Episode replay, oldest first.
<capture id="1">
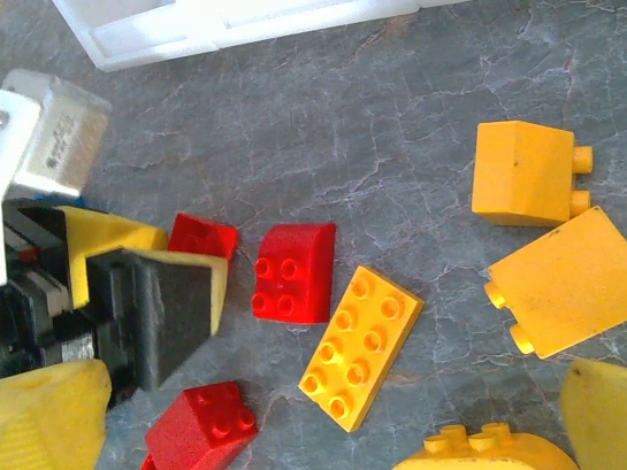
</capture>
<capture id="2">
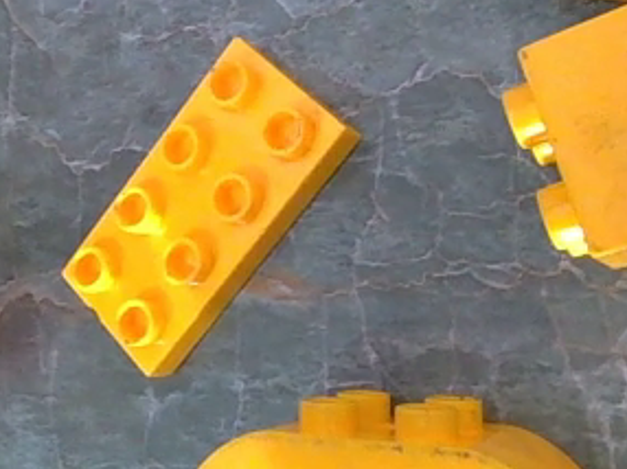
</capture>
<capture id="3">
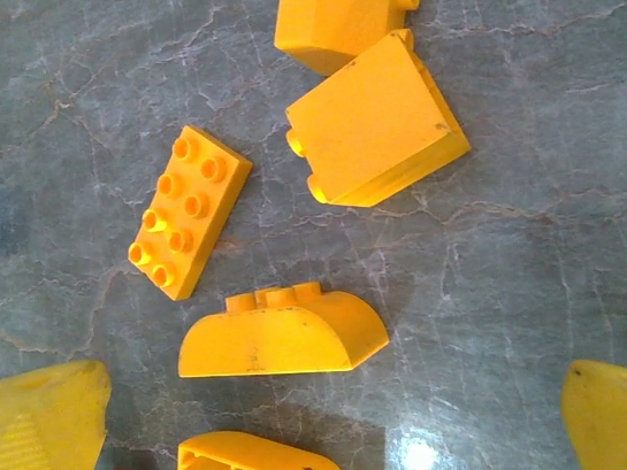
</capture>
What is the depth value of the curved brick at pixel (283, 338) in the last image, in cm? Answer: It's 13.0 centimetres away.
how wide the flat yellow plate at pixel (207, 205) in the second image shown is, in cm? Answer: Around 3.3 centimetres, I'd say.
